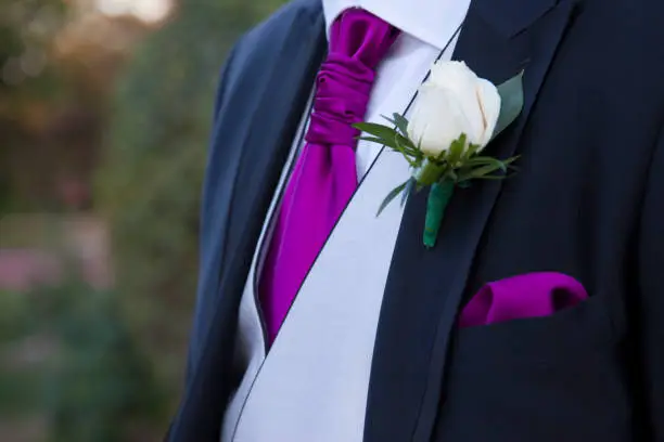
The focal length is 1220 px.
- Width across the white rose, please.
1: 5 cm
2: 7 cm
- 2
- Before I pick it up, is the boutonniere wider than 24 cm?
1: Yes
2: No
- 2
- Quick one: is the green floral tape stem under 2.9 cm wide?
1: Yes
2: No
- 1
- What would a ruler say the green floral tape stem is, lengthwise?
1: 5 cm
2: 10 cm
- 1
- quick check: the purple silk tie or the white rose closer to cam?
1: the white rose
2: the purple silk tie
- 1
- Quick one: depth of the green floral tape stem?
1: 185 cm
2: 96 cm
3: 356 cm
4: 686 cm
- 2
